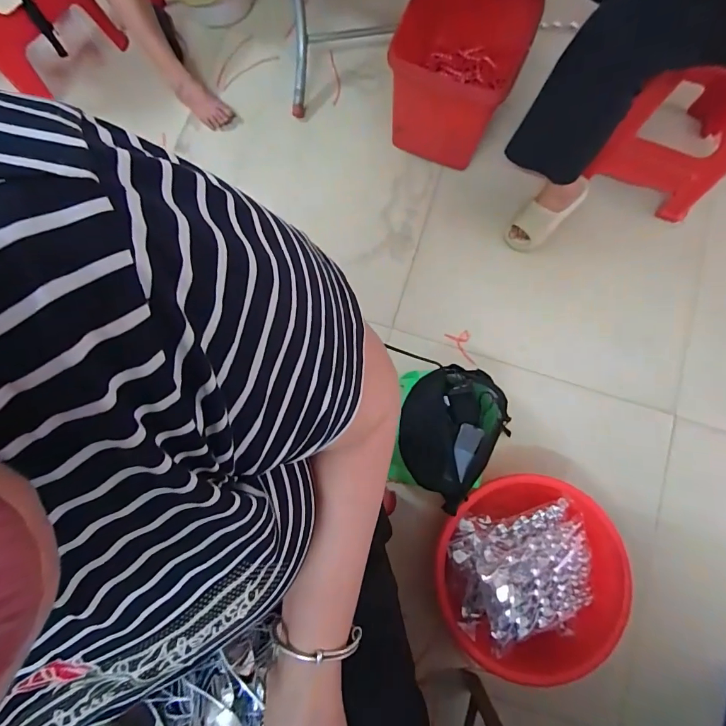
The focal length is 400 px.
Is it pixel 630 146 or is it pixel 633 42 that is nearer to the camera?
pixel 633 42

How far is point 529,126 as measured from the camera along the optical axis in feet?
2.96

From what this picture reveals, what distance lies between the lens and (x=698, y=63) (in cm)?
71.9

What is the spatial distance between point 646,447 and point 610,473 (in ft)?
0.36

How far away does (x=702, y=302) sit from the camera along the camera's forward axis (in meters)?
1.69

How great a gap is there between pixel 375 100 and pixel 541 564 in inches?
53.28

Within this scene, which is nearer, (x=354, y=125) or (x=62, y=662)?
(x=62, y=662)

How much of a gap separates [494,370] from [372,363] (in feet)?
2.89

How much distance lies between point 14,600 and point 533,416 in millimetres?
1105

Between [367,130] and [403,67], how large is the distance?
0.28 m

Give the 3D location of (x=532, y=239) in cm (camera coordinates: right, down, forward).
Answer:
(48.1, -35.2, 113.8)

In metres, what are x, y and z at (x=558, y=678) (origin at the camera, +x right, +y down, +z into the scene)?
(0.407, 0.656, 0.833)

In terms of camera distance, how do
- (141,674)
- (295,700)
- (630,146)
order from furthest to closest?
(630,146) → (295,700) → (141,674)

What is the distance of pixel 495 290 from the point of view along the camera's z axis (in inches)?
45.29

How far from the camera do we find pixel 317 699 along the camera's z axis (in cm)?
26.7

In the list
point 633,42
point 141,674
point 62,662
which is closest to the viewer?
point 62,662

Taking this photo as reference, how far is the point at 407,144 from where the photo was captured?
1.17 metres

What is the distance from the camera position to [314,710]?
0.873 feet

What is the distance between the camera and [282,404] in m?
0.18

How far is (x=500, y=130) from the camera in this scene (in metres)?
1.26

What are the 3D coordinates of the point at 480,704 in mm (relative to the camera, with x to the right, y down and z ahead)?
(254, 739, 866)

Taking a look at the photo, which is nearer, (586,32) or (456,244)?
(586,32)

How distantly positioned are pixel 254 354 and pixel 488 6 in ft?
4.40
